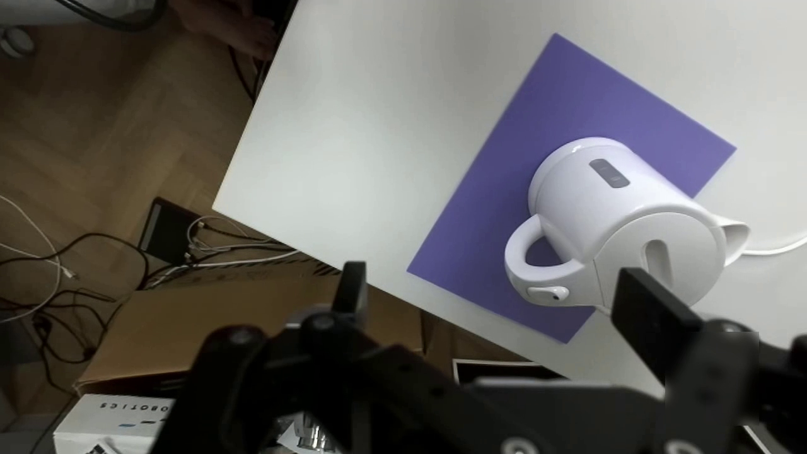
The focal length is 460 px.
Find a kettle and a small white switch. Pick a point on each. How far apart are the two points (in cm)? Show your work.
Kettle: pixel (583, 202), depth ≈ 43.4 cm
Small white switch: pixel (548, 294), depth ≈ 41.6 cm
Offset across the image ≈ 9.2 cm
Depth offset = 43.4 - 41.6 = 1.8 cm
Distance = sqrt(offset across the image^2 + depth offset^2) = sqrt(9.2^2 + 1.8^2) = 9.4 cm
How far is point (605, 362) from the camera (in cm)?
67.7
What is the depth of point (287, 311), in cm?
109.7
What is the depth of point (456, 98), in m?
0.512
